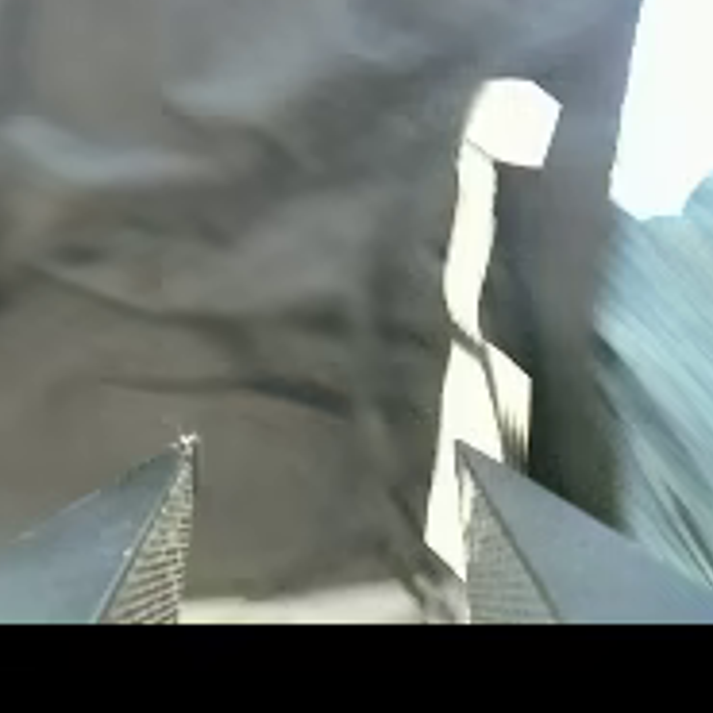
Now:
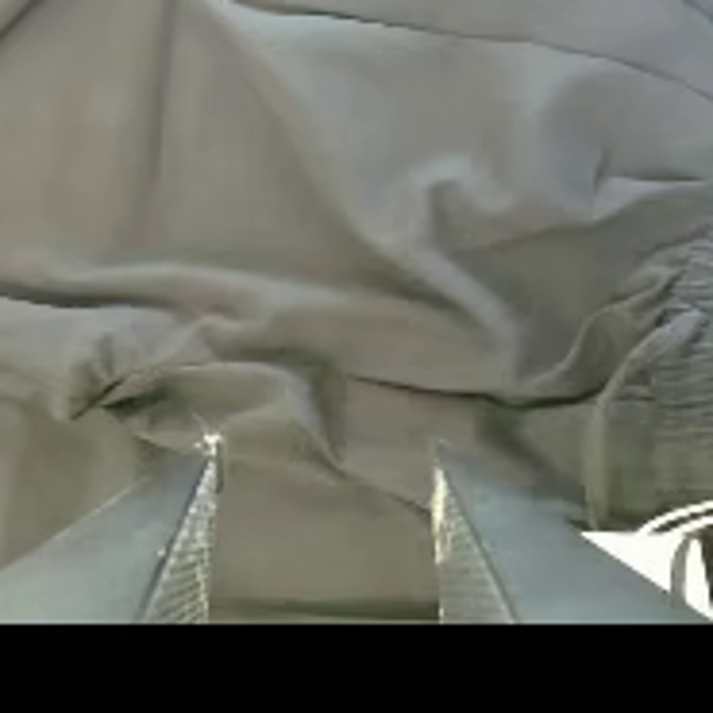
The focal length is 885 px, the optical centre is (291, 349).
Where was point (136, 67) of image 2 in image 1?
out of view
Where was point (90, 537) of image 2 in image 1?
on the gripper
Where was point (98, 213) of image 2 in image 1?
out of view
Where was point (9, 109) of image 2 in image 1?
out of view
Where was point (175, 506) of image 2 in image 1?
on the gripper
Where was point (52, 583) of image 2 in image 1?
on the gripper
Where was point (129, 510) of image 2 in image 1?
on the gripper
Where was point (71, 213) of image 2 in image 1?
out of view
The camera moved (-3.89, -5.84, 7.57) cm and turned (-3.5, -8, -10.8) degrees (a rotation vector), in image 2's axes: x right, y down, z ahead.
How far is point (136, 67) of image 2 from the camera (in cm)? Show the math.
Same point in image 1: out of view, so can't triangulate
Estimated depth ≈ 41.2 cm
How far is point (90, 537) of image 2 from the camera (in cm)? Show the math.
Same point in image 1: it moves with the camera, so can't triangulate
Estimated depth ≈ 12.3 cm
